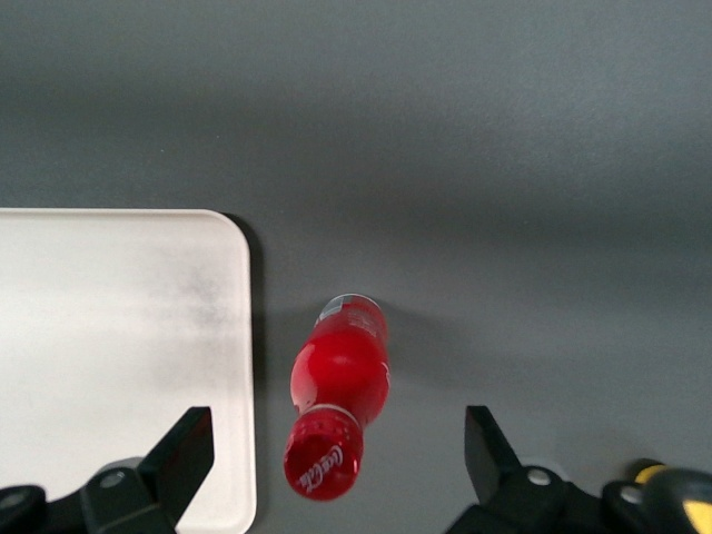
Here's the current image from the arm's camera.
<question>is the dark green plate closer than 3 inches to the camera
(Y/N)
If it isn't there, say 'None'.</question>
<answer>None</answer>
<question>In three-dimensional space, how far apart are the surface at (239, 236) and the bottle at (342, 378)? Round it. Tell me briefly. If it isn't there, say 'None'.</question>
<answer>6 inches or so.</answer>
